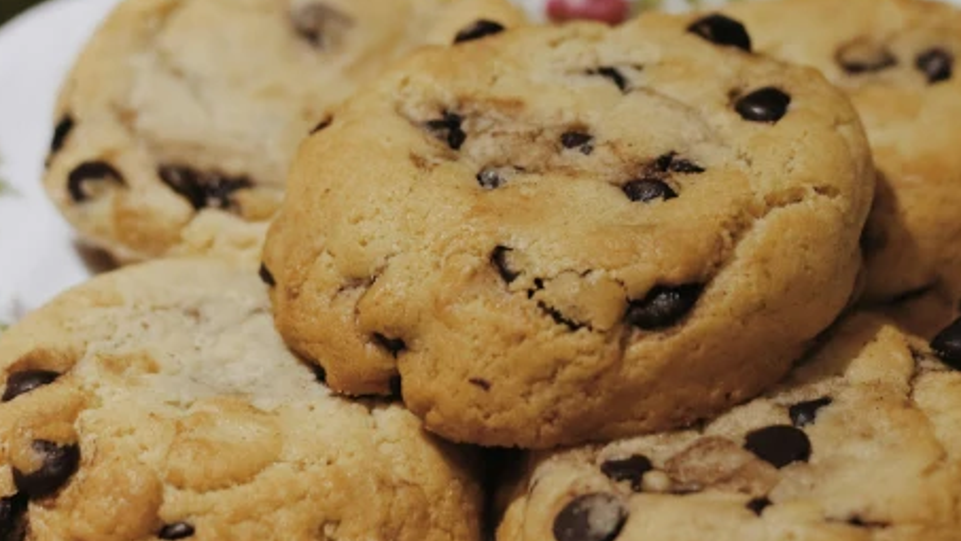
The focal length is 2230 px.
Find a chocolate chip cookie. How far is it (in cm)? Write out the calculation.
Pixel: (573, 230)
Edges: (268, 272), (870, 183)
Span in pixels = sqrt((870 - 268)^2 + (272 - 183)^2) = 609 px
Physical span: about 8.3 cm
Depth = focal length * physical span / span in pixels = 2230 * 8.3 / 609 = 30.4 cm
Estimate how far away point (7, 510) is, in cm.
29.8
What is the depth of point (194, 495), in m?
0.295
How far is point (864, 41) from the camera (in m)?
0.361
